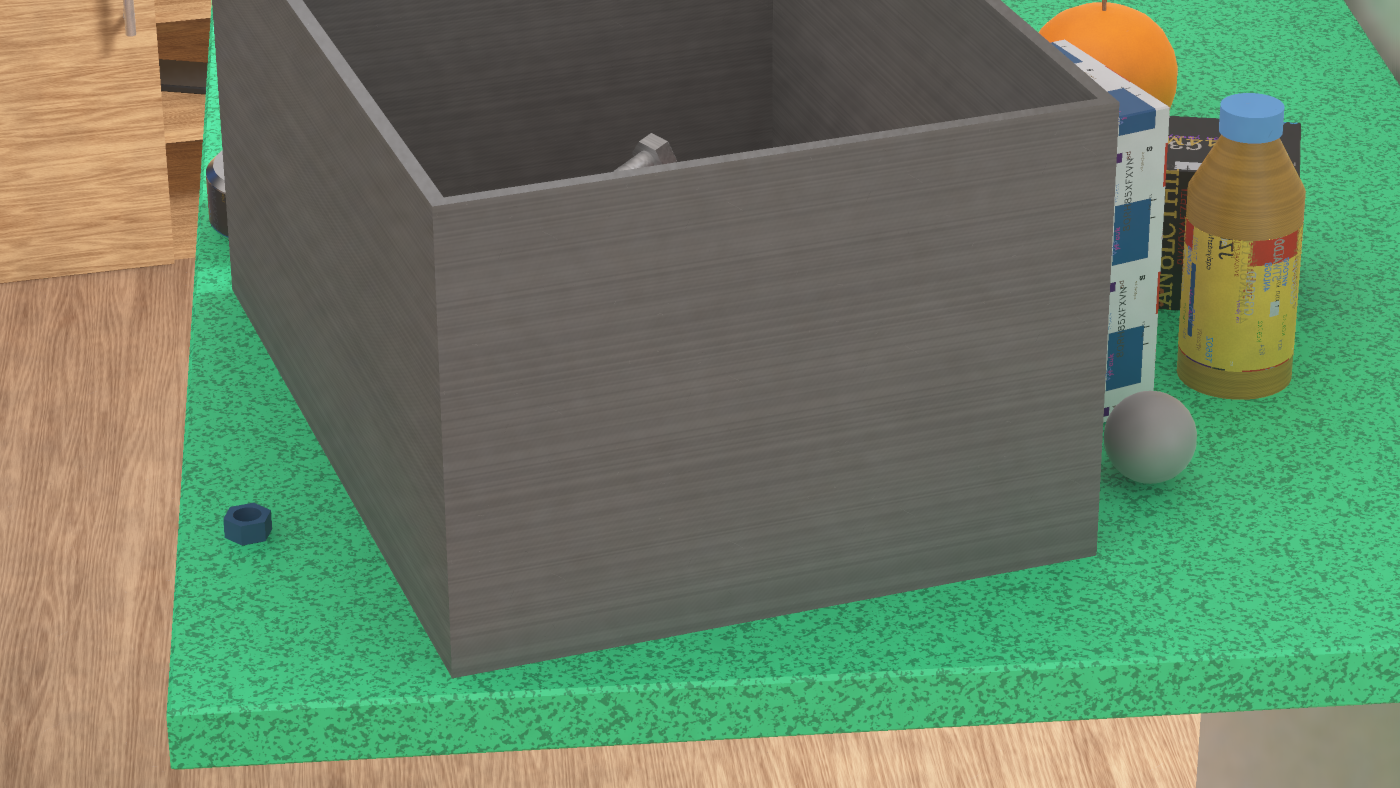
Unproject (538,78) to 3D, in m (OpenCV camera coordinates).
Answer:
(-0.083, -0.162, 1.919)

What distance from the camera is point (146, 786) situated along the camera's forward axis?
10.184 ft

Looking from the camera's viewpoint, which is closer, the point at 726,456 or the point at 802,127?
the point at 726,456

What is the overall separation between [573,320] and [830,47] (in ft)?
1.287

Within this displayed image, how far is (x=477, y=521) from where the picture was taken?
155.6cm

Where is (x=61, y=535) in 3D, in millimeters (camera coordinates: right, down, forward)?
(-593, 131, 3476)

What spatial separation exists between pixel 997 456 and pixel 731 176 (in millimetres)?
197

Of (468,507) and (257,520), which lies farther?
(257,520)

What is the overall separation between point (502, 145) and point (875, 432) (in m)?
0.397

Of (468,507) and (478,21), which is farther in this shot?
(478,21)

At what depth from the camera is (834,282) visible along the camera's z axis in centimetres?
156.4

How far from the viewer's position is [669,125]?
6.422ft

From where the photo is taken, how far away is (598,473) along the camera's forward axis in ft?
5.138

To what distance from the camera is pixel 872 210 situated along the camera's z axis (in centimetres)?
155.5

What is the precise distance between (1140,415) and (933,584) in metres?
0.137

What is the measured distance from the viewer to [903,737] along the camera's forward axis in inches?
124.57

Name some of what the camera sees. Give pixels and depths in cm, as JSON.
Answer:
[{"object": "bottle", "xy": [1242, 257], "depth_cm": 177.2}]

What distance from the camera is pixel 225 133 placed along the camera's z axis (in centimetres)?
186.9
